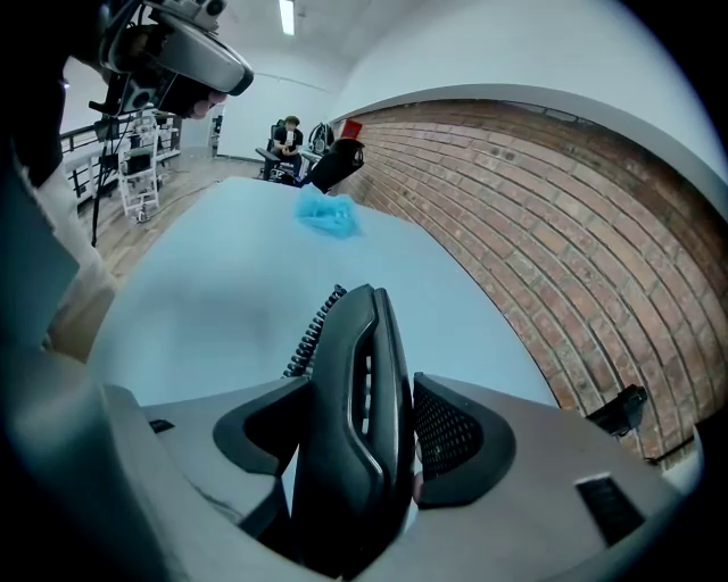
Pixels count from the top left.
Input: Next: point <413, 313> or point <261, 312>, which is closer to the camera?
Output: Point <261, 312>
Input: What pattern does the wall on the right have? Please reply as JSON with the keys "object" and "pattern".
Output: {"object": "wall", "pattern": "rows of bricks"}
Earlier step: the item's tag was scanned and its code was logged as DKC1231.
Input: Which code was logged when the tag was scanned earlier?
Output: The code logged earlier was DKC1231.
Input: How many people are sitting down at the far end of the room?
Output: One person is sitting at the far end of the room.
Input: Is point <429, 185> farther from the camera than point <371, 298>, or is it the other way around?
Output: Point <429, 185>
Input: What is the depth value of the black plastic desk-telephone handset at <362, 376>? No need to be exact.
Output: About 10 cm
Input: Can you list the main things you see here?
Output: Telephone, crumpled blue material, table, brick wall, seated person
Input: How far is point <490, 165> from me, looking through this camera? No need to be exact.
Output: About 46 cm
